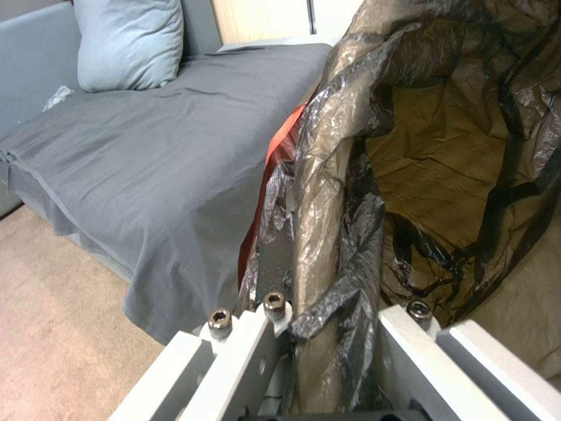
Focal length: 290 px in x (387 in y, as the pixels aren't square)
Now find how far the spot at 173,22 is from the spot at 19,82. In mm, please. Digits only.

715

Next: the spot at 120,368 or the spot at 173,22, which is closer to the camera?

spot at 120,368

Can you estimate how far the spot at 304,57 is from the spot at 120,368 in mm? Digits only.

709

